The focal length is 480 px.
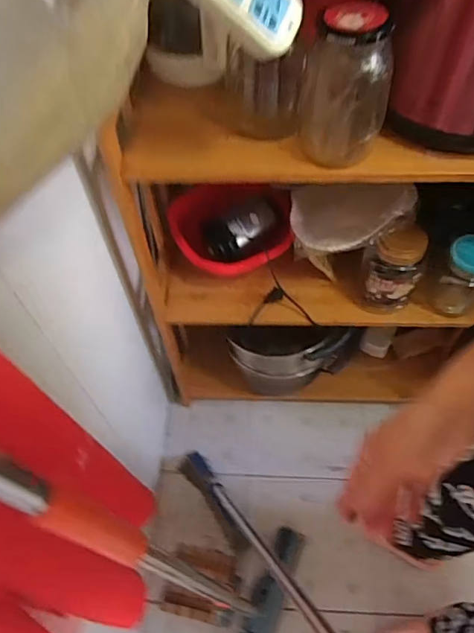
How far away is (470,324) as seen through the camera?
0.890 meters

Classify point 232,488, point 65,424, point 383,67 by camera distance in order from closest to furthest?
point 65,424
point 383,67
point 232,488

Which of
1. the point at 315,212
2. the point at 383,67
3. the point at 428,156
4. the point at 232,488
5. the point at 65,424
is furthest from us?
the point at 232,488

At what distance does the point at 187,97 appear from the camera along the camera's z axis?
0.728m

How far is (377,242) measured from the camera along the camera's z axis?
0.792 m

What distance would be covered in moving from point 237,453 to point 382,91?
86.1 centimetres

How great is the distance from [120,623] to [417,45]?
843mm

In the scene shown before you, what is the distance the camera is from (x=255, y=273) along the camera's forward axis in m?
0.964

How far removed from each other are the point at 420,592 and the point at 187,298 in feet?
2.694

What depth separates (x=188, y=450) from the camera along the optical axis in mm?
1165

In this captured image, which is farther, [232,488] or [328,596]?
[232,488]

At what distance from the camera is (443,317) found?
89.3 cm

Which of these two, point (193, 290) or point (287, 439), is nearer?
point (193, 290)

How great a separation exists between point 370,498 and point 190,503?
829 millimetres

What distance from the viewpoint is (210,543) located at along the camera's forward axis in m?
1.039

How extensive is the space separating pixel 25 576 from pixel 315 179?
0.567m

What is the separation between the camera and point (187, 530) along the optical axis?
3.477 feet

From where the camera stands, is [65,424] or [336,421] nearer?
[65,424]

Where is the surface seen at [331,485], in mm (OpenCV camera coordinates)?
(233, 415, 1117)

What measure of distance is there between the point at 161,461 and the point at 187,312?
0.412m

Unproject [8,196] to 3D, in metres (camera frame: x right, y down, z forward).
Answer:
(-0.157, -0.080, 0.344)

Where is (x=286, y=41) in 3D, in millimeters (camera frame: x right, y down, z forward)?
(46, -245, 478)

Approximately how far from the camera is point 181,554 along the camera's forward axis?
103.5cm
